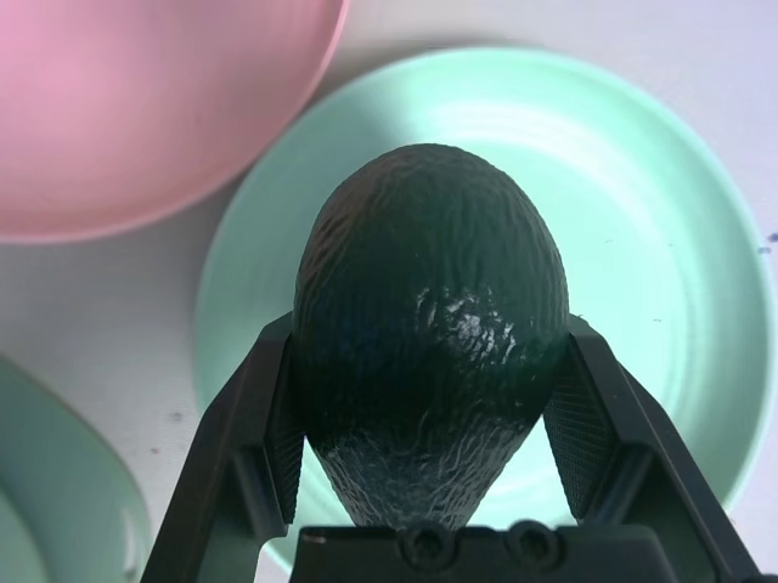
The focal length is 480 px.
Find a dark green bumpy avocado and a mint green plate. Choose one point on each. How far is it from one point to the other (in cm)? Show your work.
Dark green bumpy avocado: pixel (430, 328), depth ≈ 8.1 cm
Mint green plate: pixel (647, 218), depth ≈ 18.2 cm
Difference in the image plane ≈ 9.9 cm
Depth difference = 18.2 - 8.1 = 10.1 cm
Straight-line distance = sqrt(difference in the image plane^2 + depth difference^2) = sqrt(9.9^2 + 10.1^2) = 14.1 cm
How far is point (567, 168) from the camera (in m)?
0.18
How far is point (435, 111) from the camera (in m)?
0.17
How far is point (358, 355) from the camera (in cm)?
8.4
